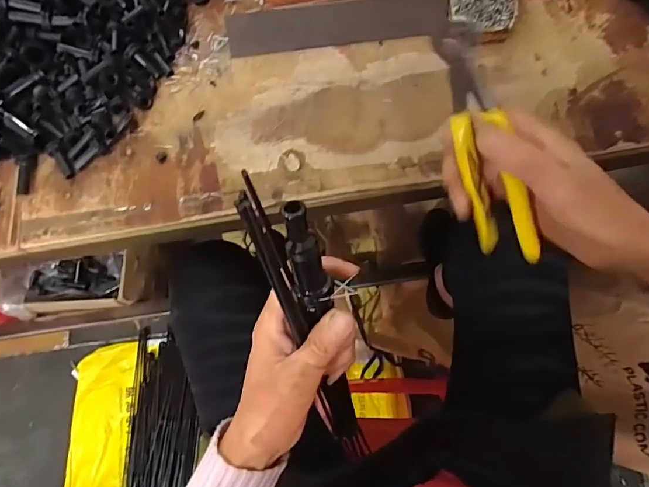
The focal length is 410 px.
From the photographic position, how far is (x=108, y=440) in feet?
3.360

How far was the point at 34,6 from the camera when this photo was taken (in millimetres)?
411

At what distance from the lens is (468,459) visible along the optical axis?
425 millimetres

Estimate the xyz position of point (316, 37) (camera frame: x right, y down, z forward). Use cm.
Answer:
(-0.9, -20.9, 42.2)

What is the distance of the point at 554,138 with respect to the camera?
0.264m

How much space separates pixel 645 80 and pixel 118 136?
49.8cm

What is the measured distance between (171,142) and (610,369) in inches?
29.35

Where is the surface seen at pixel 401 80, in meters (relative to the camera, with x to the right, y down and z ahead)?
(0.074, -0.159, 0.409)

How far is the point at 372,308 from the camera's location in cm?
98.5

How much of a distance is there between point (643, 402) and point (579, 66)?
1.792 ft

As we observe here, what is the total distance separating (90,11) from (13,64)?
9.4cm

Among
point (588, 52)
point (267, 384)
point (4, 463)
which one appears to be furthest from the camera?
point (4, 463)

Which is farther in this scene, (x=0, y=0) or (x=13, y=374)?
(x=13, y=374)

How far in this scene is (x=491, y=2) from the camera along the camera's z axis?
39.9 centimetres

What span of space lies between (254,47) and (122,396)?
973mm

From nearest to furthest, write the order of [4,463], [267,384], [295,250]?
[295,250] < [267,384] < [4,463]

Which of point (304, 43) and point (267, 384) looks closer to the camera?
point (267, 384)

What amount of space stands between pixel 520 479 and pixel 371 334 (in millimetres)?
635

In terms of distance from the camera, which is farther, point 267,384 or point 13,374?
point 13,374

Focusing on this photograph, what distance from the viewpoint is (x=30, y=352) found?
1.086 metres

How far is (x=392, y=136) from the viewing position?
0.397 metres

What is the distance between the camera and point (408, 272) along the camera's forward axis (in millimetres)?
949

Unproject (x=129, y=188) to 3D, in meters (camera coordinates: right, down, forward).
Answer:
(-0.191, -0.053, 0.402)
